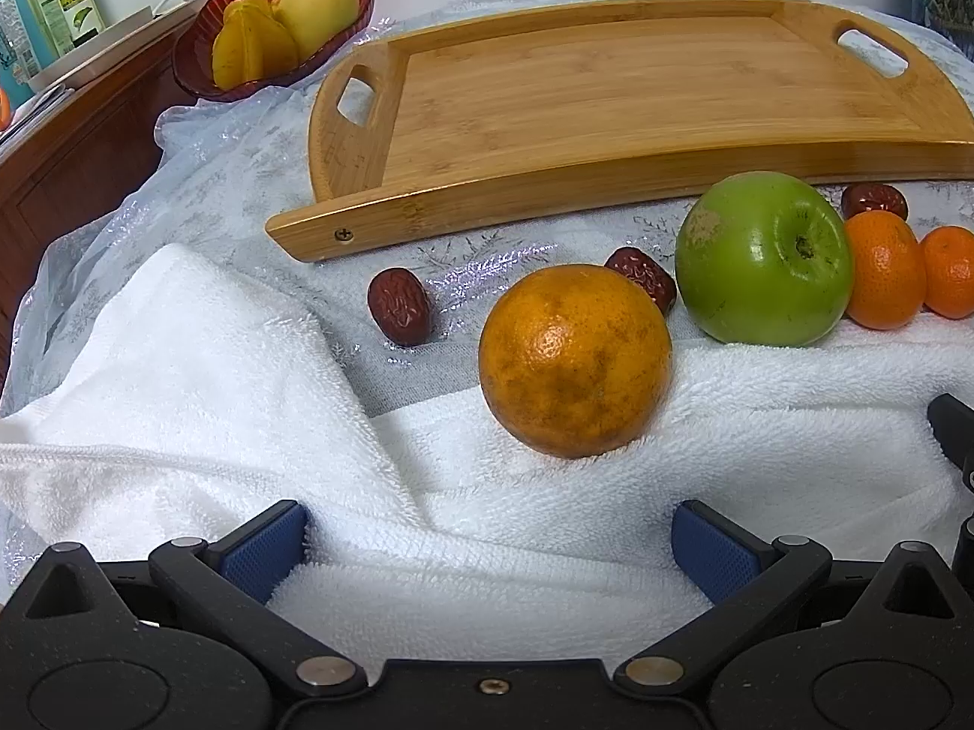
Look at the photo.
Depth estimate for the green apple, please. Reply in plain English.
14.2 centimetres from the camera.
Depth estimate for the speckled orange at x=577, y=345, please. Reply in plain English.
13.2 centimetres from the camera.
Depth estimate for the white towel, please. Reply in plain English.
16.9 centimetres from the camera.
Depth estimate for the red basket, please. Reply in plain English.
45.0 centimetres from the camera.
Depth estimate for the bamboo tray, please. Reply in plain English.
27.3 centimetres from the camera.
